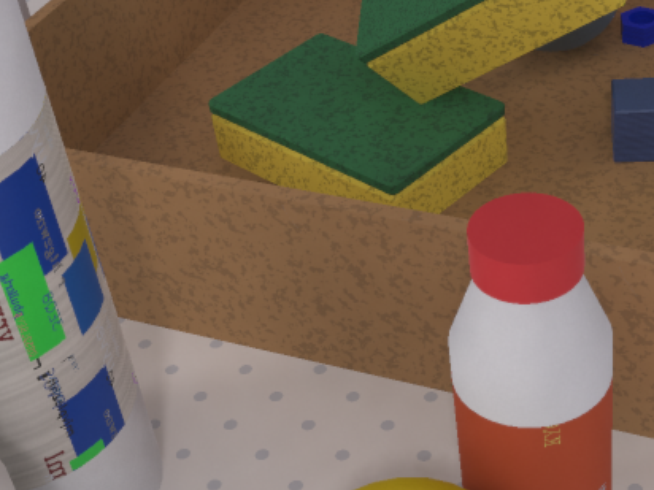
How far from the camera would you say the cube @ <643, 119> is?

541 millimeters

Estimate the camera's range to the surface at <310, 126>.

553 millimeters

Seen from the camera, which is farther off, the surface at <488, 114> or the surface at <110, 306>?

the surface at <488, 114>

